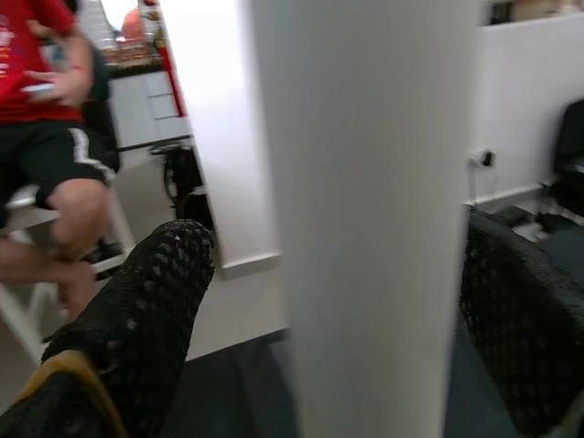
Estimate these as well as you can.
Tell me which of the spot at pixel [84, 316] and the spot at pixel [6, 16] is more distant from the lens.
[1] the spot at pixel [84, 316] [2] the spot at pixel [6, 16]
=> 2
the depth at the spot at pixel [49, 157]?
[1] 18 inches [2] 9 inches [3] 35 inches [4] 4 inches
=> 3
what is distance of the spot at pixel [167, 295] to the camera
[1] 3 inches [2] 4 inches [3] 11 inches [4] 7 inches
=> 1
I need to know if the spot at pixel [359, 15] is closer than 1 inch to the camera.
[1] Yes [2] No
=> 2
How far are the spot at pixel [549, 294] and the spot at pixel [359, 15] from each other?
[1] 4 inches [2] 2 inches
=> 2
